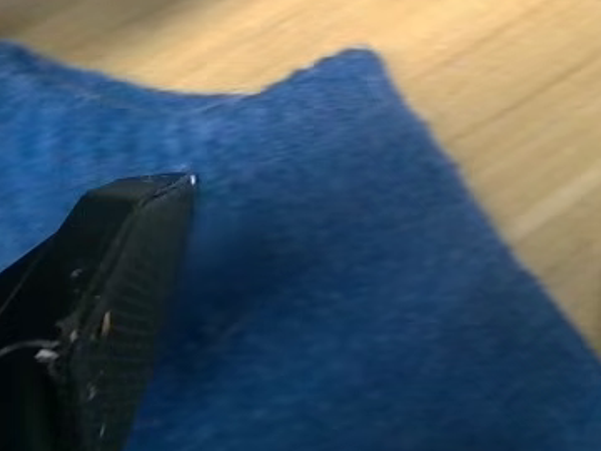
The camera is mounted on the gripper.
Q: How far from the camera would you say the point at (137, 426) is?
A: Around 9.4 centimeters.
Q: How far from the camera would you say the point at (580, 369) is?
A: Around 9.6 centimeters.
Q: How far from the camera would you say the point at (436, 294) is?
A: Around 10.2 centimeters.
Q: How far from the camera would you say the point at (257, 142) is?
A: Around 11.7 centimeters.
